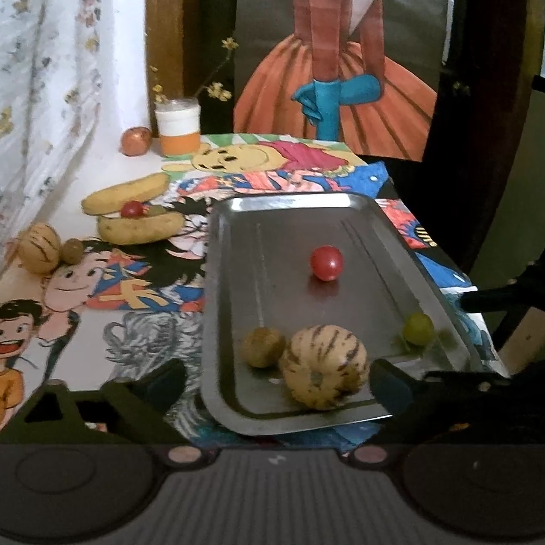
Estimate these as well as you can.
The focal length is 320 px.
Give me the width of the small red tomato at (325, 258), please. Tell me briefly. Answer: About 1.2 inches across.
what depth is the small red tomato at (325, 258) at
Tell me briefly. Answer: That's 11.1 inches.
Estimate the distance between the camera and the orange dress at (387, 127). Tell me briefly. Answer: About 32.9 inches from the camera.
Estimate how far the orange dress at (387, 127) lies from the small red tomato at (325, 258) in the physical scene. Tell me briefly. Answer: The distance is about 30.6 inches.
